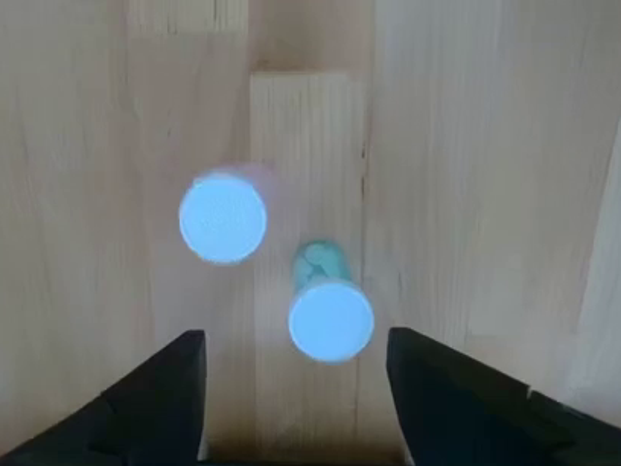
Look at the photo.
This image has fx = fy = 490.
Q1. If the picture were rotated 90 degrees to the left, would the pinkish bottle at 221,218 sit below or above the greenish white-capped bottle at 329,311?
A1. below

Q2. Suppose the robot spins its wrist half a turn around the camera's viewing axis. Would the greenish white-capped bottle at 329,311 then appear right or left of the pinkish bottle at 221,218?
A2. left

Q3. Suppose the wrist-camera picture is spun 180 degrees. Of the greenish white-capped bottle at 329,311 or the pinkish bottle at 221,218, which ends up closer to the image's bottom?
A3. the pinkish bottle

